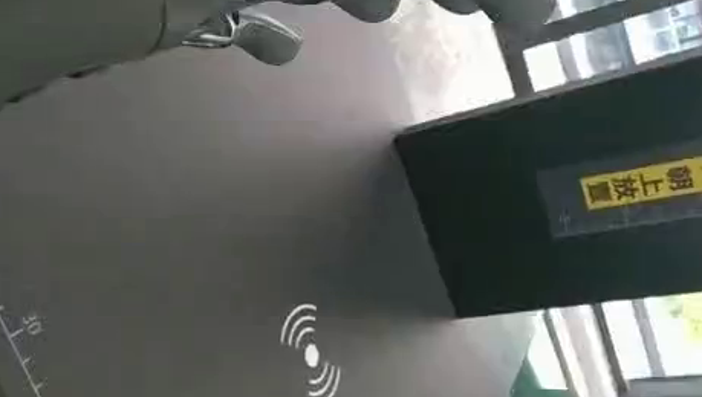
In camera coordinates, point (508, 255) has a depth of 46 cm.
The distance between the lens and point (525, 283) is 46 cm.
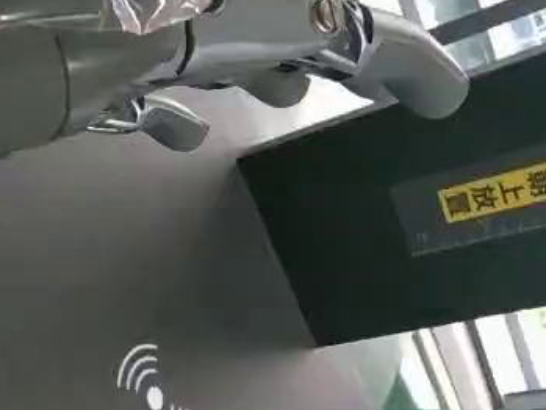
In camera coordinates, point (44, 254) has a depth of 30 cm.
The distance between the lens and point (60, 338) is 29 cm.
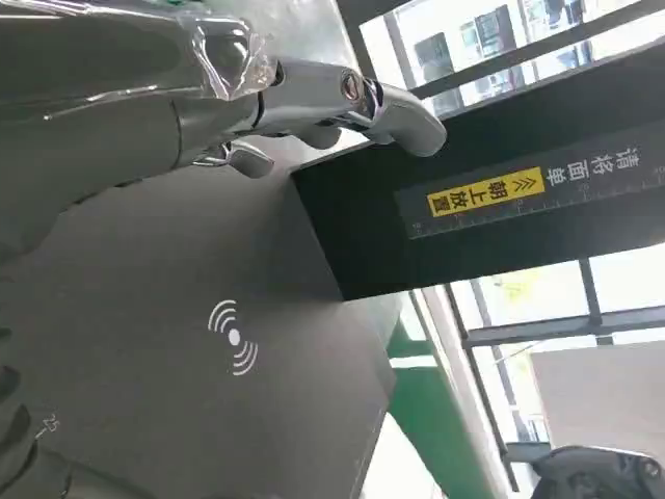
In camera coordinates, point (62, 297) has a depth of 22 cm.
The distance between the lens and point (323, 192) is 44 cm.
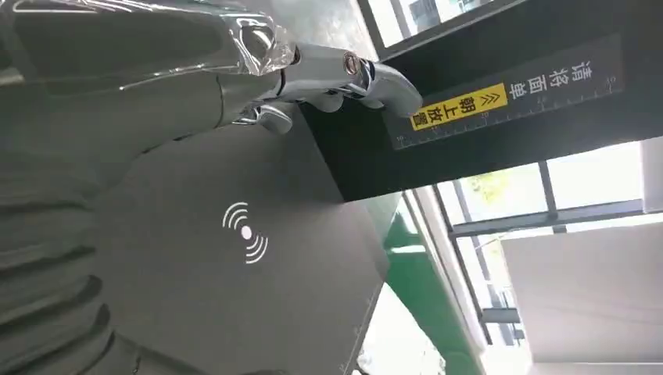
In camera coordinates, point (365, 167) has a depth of 41 cm.
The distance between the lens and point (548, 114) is 30 cm.
